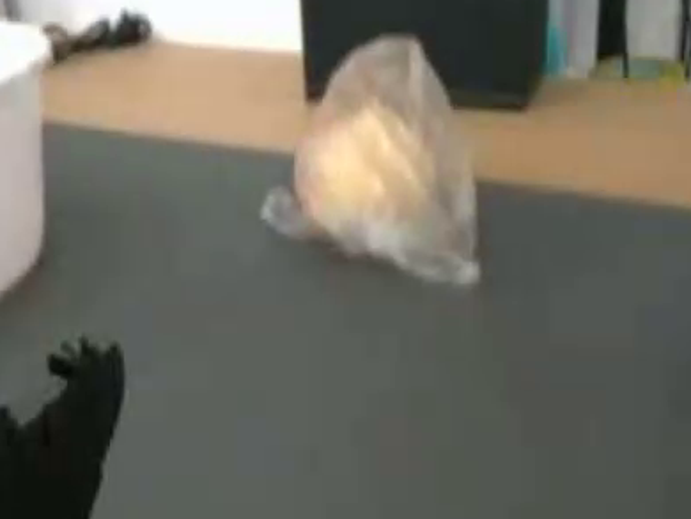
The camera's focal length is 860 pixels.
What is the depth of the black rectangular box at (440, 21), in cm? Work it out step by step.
Actual size ~ 21.3 cm
Opposite edges: (302, 19), (547, 24)
Apparent size = sqrt((547 - 302)**2 + (24 - 19)**2) = 245 px
Distance = focal length * actual size / apparent size = 860 * 21.3 / 245 = 74.8 cm
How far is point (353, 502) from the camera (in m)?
0.34
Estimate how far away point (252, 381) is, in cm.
41.6
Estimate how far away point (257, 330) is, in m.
0.45
